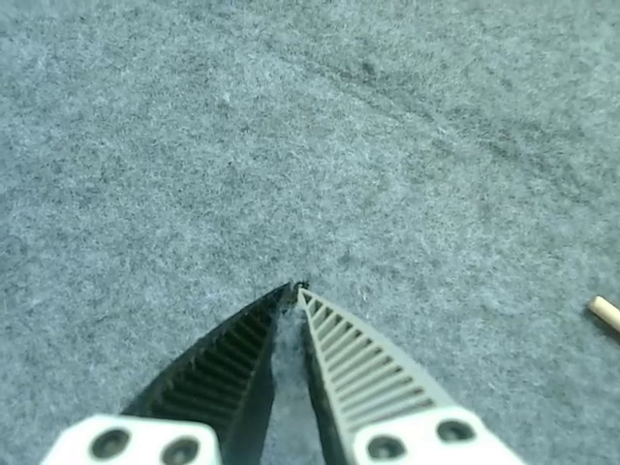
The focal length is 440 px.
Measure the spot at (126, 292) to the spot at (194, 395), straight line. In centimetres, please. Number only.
9.5

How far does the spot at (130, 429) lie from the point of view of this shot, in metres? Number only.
0.074

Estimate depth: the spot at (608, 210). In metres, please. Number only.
0.161

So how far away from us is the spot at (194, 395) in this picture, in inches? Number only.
3.5

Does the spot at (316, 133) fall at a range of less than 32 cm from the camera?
yes

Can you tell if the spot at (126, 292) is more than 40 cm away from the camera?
no

